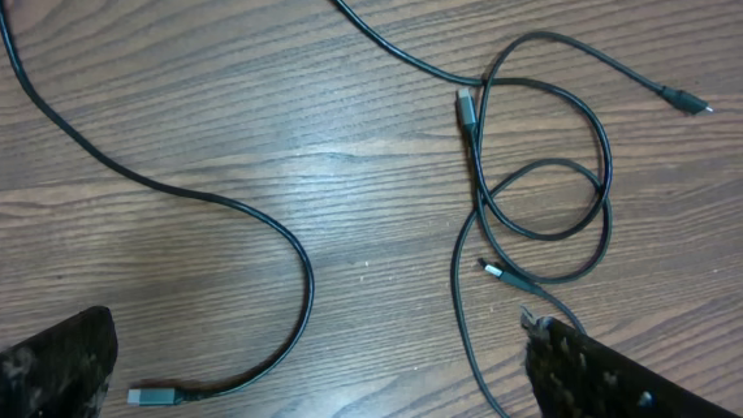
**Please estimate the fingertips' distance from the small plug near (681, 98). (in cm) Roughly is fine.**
38

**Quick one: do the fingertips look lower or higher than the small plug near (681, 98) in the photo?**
lower

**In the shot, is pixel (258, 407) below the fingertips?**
yes

